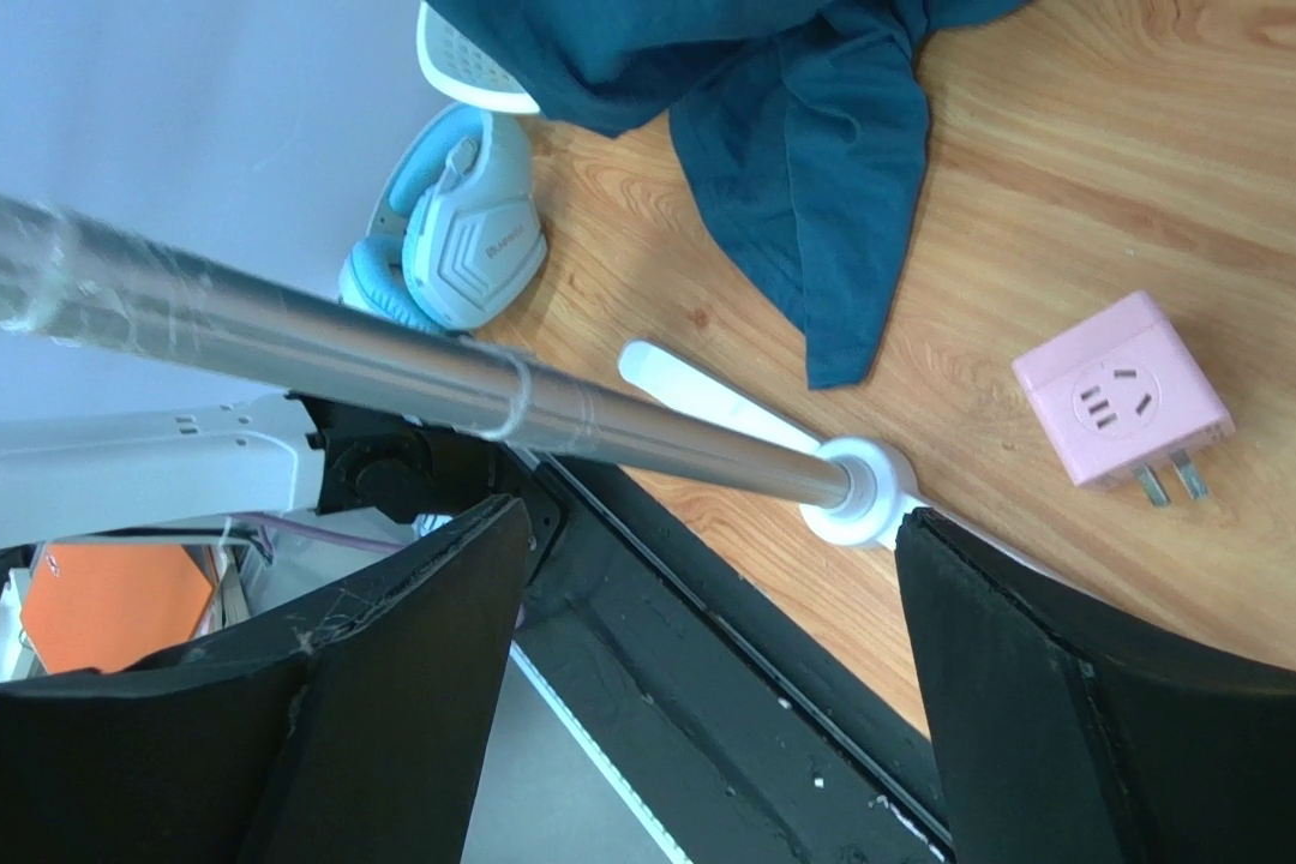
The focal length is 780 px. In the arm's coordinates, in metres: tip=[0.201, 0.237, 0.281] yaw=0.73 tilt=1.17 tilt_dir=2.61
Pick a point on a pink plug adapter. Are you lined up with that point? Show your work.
Pink plug adapter: at (1127, 403)
Spot straight below the gripper: (1040, 551)
Offset right in the image: about 0.049 m
Offset up in the image: about 0.054 m
Image right, in the arm's axes = (cos(yaw), sin(yaw)) = (cos(0.73), sin(0.73)) = (0.745, 0.667)
Image up, in the arm's axes = (-sin(yaw), cos(yaw)) = (-0.667, 0.745)
Move = offset right * image right + offset up * image up = 0.049 * (0.745, 0.667) + 0.054 * (-0.667, 0.745) = (0.000, 0.073) m
Goal = tip + move = (0.201, 0.237) + (0.000, 0.073) = (0.201, 0.310) m
Distance to move = sqrt(0.000^2 + 0.073^2) = 0.073 m
Lined up (within 0.02 m)? 0.073 >= 0.02, so no
